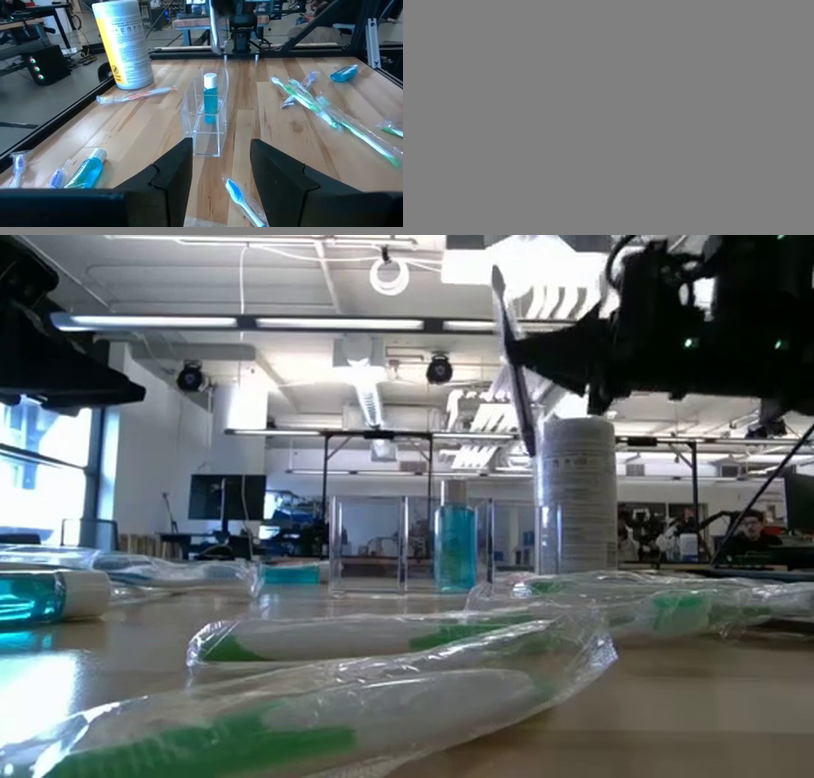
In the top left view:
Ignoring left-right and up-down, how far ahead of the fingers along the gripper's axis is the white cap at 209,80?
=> Around 26 cm
